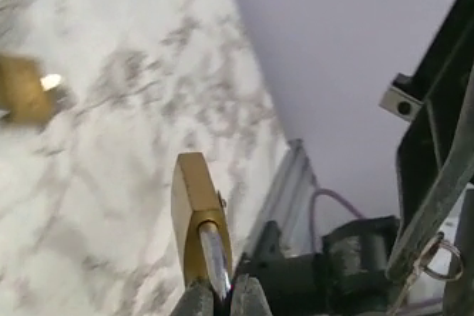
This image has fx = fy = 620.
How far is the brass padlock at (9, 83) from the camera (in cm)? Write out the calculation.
Actual size ~ 3.7 cm
Edges: (5, 120), (13, 54)
Apparent size = sqrt((13 - 5)**2 + (120 - 54)**2) = 66 px
Depth = focal length * actual size / apparent size = 620 * 3.7 / 66 = 34.8 cm
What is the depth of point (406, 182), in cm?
22.3
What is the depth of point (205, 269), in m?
0.154
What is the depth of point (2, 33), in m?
0.343
